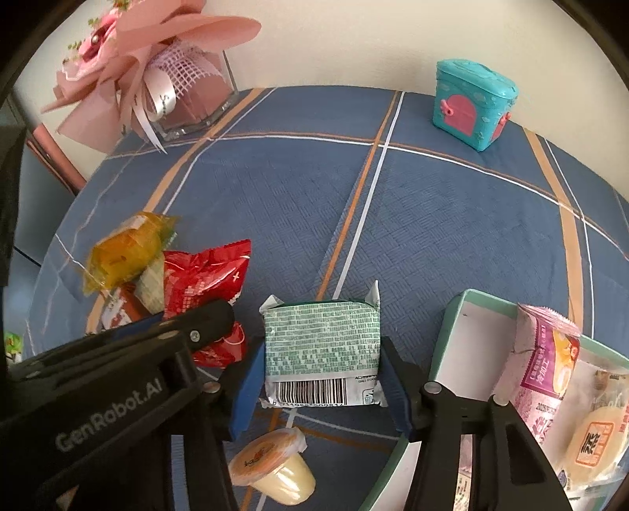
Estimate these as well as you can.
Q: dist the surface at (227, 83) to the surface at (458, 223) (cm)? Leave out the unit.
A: 38.9
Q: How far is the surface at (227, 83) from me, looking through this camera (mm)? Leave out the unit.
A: 275
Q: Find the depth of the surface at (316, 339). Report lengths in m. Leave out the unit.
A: 0.110
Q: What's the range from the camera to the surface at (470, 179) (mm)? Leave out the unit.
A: 171
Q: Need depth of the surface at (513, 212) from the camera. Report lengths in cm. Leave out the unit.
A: 15.3
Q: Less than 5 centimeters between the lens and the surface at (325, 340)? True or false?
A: False
